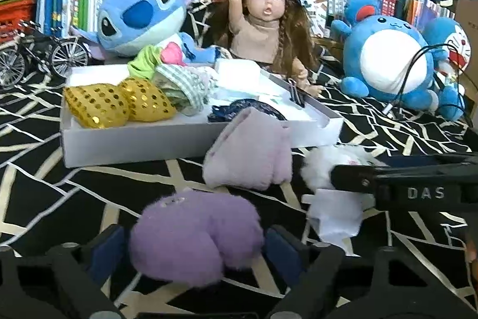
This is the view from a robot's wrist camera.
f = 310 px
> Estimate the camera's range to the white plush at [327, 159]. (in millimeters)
Around 230 mm.
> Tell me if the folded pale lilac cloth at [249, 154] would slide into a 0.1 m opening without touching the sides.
Yes.
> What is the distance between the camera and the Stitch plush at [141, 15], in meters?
Its depth is about 0.416 m.
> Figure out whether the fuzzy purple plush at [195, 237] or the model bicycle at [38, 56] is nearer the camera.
The fuzzy purple plush is closest.
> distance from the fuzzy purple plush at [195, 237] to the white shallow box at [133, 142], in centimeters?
My estimate is 15.1 cm.
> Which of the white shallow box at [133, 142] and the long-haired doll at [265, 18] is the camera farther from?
The long-haired doll, it's more distant.
